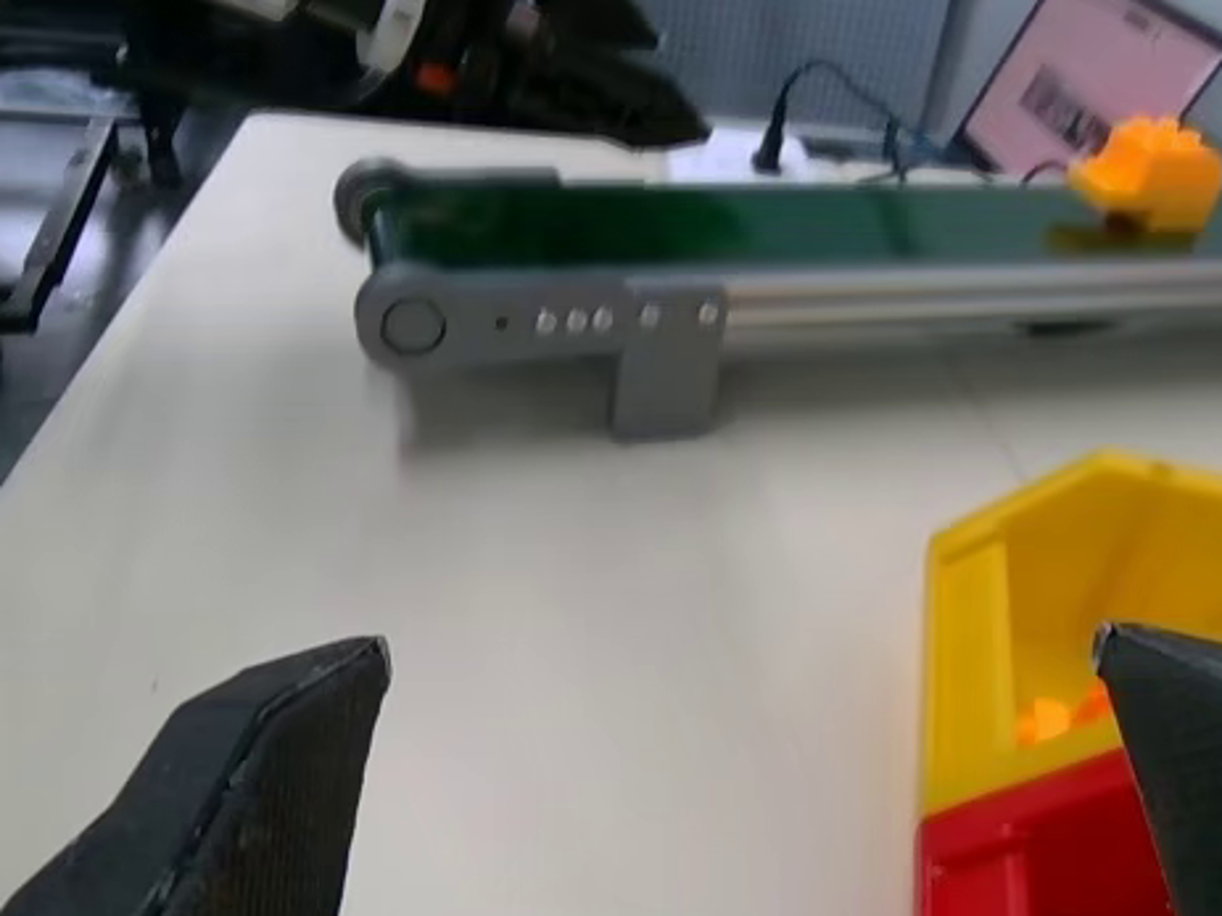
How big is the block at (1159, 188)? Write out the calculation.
Real size: about 6.6 cm
Edge pixels: (1108, 130), (1199, 233)
Size in the image = sqrt((1199 - 1108)^2 + (233 - 130)^2) = 137 px
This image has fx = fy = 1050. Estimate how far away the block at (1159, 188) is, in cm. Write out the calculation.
Depth = focal length * real size / size in the image = 1050 * 6.6 / 137 = 50.6 cm
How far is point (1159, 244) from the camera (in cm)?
47.5
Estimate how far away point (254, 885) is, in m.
0.071
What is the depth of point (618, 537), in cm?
37.7
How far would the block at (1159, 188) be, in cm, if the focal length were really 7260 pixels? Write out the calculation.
Depth = focal length * real size / size in the image = 7260 * 6.6 / 137 = 349.8 cm
